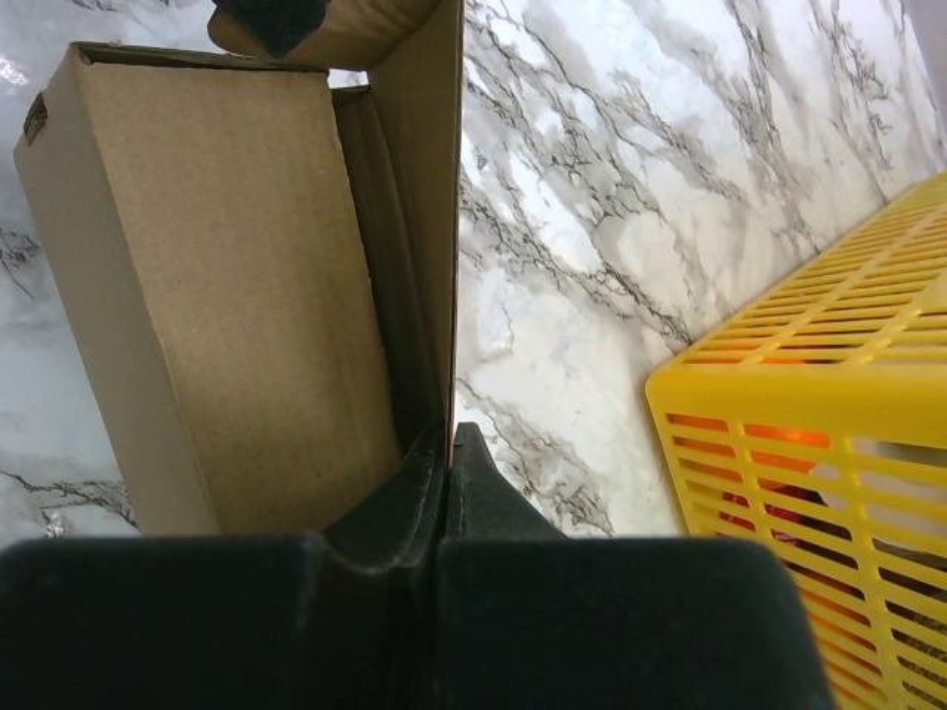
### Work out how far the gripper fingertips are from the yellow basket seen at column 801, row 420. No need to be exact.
That's about 159 mm.

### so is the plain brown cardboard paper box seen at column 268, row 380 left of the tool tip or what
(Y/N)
Y

